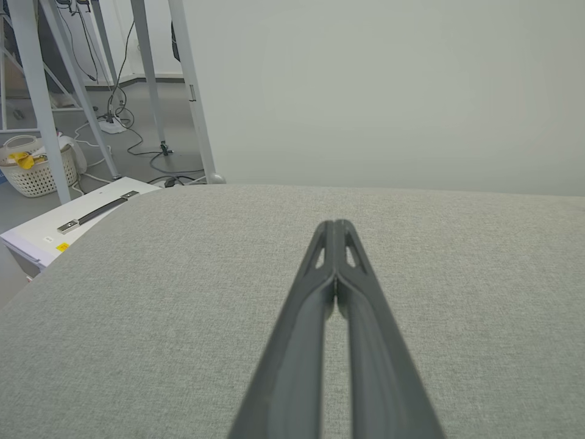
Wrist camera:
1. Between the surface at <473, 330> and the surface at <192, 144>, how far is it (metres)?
1.442
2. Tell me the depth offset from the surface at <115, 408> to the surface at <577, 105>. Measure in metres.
0.266
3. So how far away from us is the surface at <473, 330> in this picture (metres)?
0.220
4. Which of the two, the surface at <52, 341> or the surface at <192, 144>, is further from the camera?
surface at <192, 144>
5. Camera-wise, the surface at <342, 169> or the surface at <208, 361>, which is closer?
surface at <208, 361>
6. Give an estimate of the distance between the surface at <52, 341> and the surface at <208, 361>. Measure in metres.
0.132
